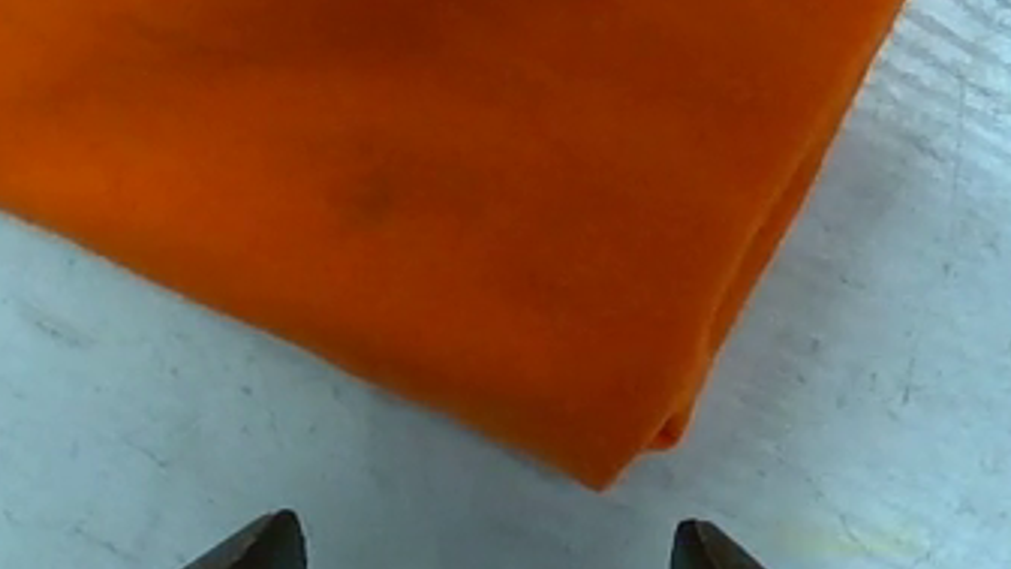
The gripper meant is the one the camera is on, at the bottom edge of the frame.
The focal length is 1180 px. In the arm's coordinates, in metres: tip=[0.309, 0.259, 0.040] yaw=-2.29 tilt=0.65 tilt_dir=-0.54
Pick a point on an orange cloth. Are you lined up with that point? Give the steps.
Orange cloth: at (434, 22)
Where the gripper would land if lowered straight down: (513, 489)
Gap right in the image ≈ -0.007 m
Gap up in the image ≈ 0.064 m
Image right, in the arm's axes = (cos(yaw), sin(yaw)) = (cos(-2.29), sin(-2.29)) = (-0.659, -0.752)
Image up, in the arm's axes = (-sin(yaw), cos(yaw)) = (0.752, -0.659)
Move = gap right × image right + gap up × image up = -0.007 × (-0.659, -0.752) + 0.064 × (0.752, -0.659) = (0.053, -0.037) m
New position = tip + move = (0.309, 0.259) + (0.053, -0.037) = (0.362, 0.222) m
Distance to move = √(0.053² + (-0.037)²) = 0.065 m
Lined up (within 0.02 m)? 0.065 ≥ 0.02, so no
